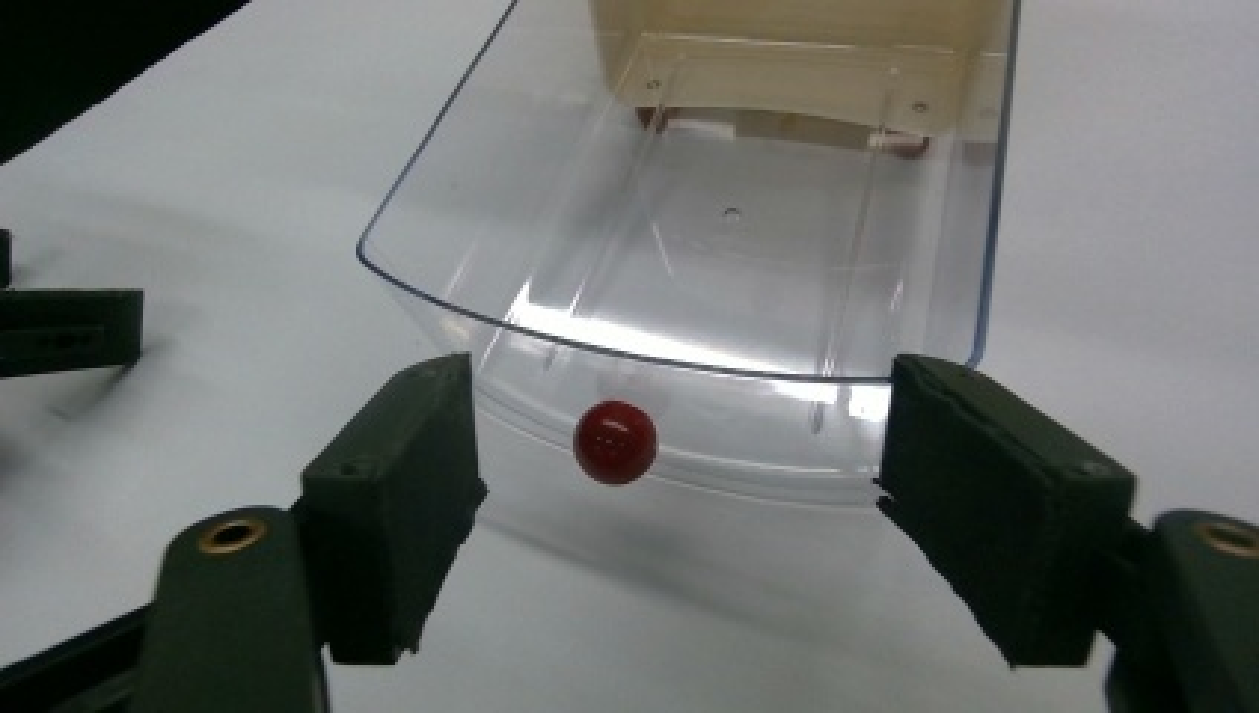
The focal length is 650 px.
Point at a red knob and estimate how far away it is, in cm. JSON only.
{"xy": [616, 444], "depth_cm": 12.5}
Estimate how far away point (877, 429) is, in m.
0.162
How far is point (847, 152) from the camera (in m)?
0.231
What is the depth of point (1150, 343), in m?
0.167
